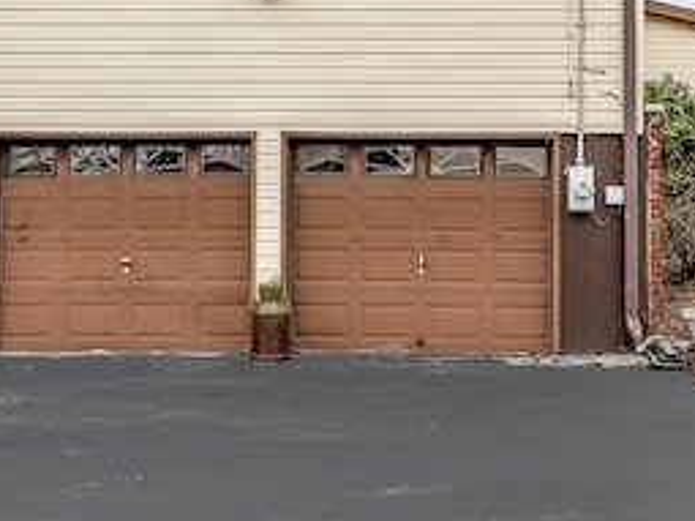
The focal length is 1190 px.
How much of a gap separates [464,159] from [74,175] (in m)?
4.23

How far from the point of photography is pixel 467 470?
24.4 feet

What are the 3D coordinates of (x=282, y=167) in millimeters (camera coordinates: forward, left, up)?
(12575, 695, 985)

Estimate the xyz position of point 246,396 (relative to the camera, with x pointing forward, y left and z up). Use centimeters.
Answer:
(1019, 86, -115)

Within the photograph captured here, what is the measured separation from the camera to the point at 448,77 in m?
12.6

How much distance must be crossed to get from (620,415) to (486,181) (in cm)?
415

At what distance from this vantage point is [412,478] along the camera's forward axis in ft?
23.7

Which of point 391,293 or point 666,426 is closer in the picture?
point 666,426

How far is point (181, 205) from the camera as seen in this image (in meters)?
12.8

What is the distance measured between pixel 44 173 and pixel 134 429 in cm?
491

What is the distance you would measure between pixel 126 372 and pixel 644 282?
5.44m

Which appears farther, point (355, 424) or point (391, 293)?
point (391, 293)

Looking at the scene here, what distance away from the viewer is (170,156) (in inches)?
503

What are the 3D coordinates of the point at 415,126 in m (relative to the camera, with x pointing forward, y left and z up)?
(12.63, -0.72, 1.42)

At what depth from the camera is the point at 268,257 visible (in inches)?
496

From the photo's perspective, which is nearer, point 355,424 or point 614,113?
point 355,424

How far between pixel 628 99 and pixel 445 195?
84.5 inches

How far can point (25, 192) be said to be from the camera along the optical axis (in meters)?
12.7

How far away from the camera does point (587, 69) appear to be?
41.5 ft

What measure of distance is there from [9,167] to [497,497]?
7812mm

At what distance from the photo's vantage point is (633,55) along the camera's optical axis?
12.5 m
